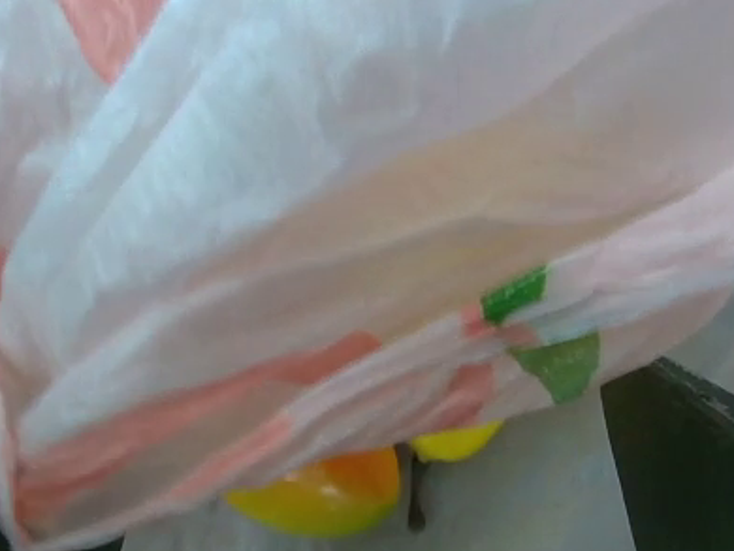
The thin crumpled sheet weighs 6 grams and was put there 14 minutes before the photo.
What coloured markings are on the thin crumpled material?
It has salmon-pink and green patches on a whitish background.
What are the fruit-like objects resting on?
A pale grey surface
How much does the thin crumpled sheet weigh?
The thin crumpled sheet weighs 6 grams.
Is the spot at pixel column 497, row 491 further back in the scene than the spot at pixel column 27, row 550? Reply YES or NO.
YES
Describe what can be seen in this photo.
A thin, crumpled, whitish sheet with coloured patches, like a plastic bag or light cloth, fills most of the view. Below its lower edge, parts of some brightly coloured, fruit-like objects show on a pale surface. There is a dark area at the lower right.
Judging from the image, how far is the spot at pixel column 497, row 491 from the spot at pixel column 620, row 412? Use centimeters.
8.0 cm
